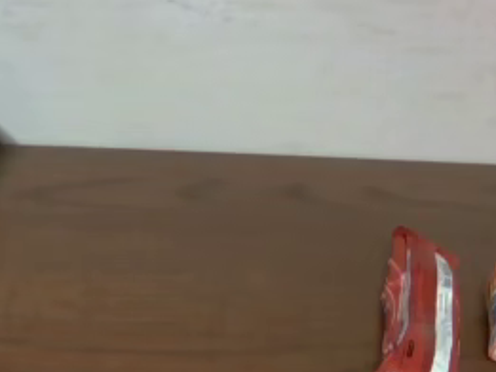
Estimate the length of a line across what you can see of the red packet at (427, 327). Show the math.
True size ≈ 4.2 cm
Edge pixels: (384, 327), (458, 327)
Size in pixels = 458 - 384 = 74 px
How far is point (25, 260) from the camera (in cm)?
44.3
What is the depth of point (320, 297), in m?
0.415
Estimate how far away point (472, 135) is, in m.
0.602
